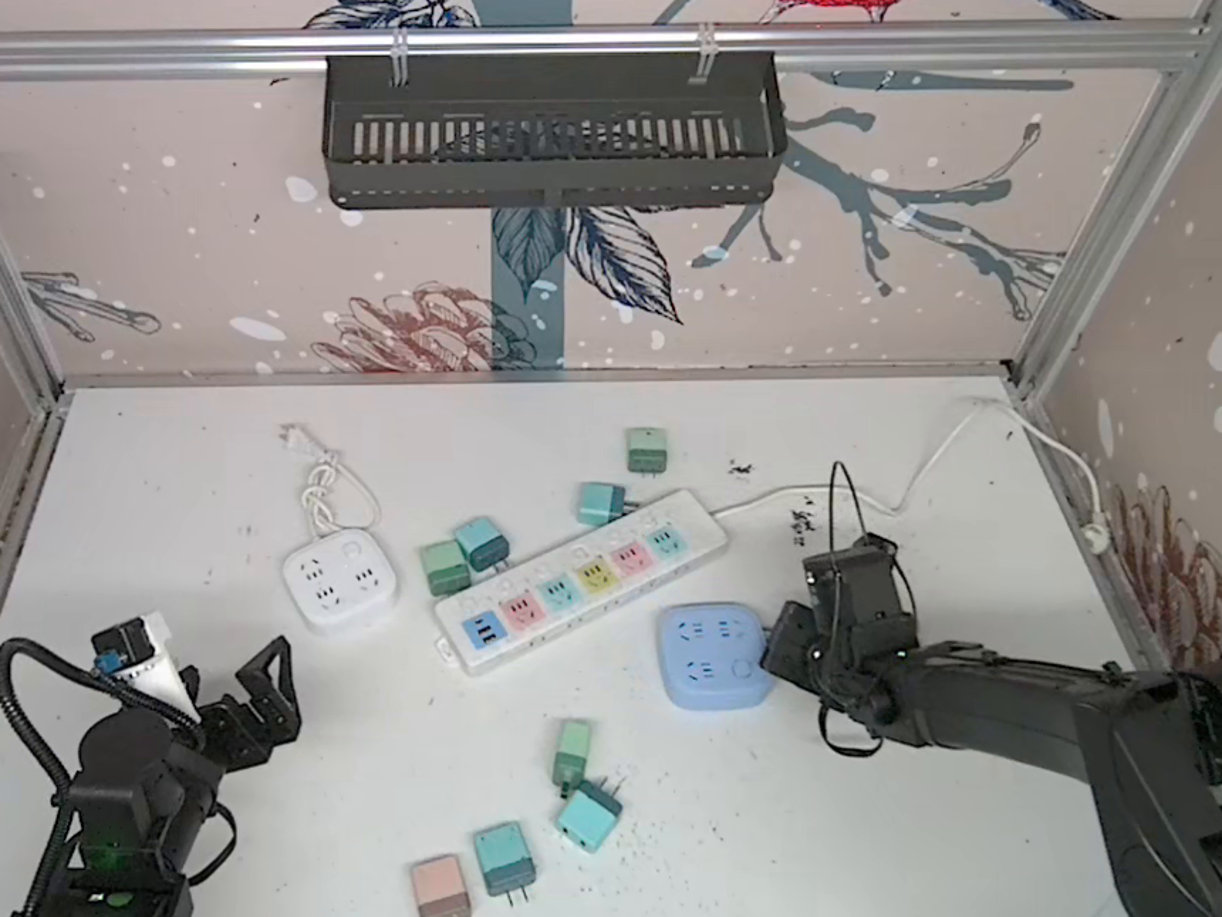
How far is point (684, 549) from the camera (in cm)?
104.1
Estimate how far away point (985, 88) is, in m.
1.00
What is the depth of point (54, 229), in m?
1.12
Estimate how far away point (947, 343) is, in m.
1.24
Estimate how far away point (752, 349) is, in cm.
125.1
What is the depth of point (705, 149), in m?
0.94
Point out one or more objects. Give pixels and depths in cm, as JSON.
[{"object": "teal plug adapter front", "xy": [509, 867], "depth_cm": 84.6}, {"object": "pink plug adapter", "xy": [442, 897], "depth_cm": 83.3}, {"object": "teal plug adapter", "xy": [485, 548], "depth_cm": 105.1}, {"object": "black wire basket", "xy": [436, 137], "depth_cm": 107.9}, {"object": "teal plug adapter by strip", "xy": [597, 503], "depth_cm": 109.0}]
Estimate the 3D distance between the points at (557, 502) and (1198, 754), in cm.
65.9
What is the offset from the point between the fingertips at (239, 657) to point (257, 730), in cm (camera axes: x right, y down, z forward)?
3.4, 3.9, -8.3
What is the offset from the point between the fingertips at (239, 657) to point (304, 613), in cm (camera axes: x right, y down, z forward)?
2.9, -1.6, 14.5
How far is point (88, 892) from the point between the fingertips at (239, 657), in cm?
23.6
